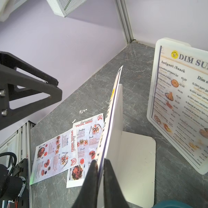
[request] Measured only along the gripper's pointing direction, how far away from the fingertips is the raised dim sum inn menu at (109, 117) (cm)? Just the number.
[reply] 4.0
